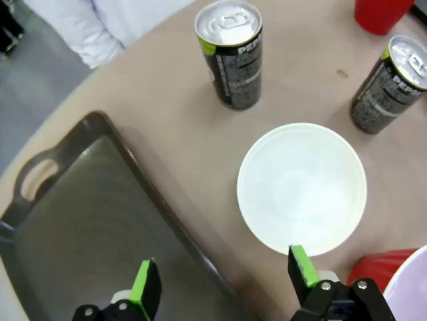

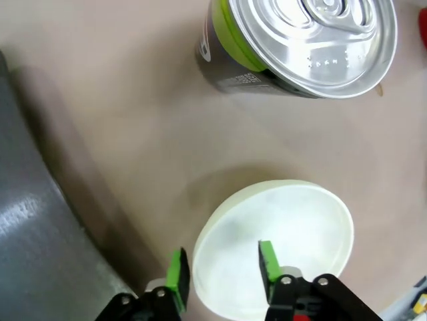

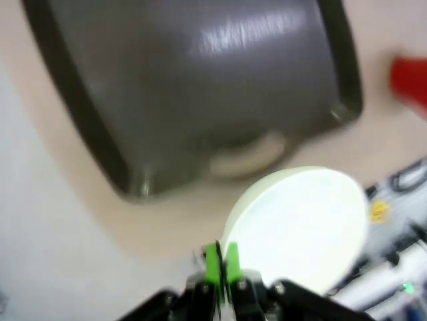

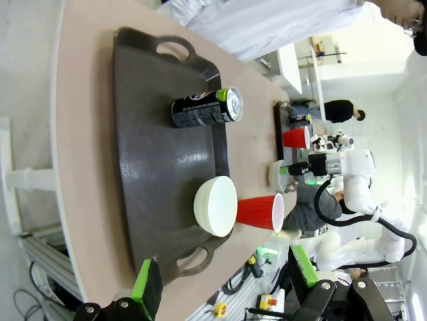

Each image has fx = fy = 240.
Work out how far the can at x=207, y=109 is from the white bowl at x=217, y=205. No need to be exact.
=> 0.17 meters
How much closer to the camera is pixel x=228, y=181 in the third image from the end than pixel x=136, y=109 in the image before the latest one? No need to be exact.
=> 0.04 meters
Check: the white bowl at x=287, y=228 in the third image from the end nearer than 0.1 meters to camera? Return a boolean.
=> false
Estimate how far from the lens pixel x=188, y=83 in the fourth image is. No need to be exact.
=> 0.46 meters
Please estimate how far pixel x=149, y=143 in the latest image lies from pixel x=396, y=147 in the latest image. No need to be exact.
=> 4.76 meters
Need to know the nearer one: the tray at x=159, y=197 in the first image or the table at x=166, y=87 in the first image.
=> the tray
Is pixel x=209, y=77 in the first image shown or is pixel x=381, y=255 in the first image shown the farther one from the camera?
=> pixel x=209, y=77 in the first image shown
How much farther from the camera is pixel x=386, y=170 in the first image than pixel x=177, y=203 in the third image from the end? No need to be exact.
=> 0.06 meters
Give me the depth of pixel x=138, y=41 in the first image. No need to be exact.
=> 0.29 meters
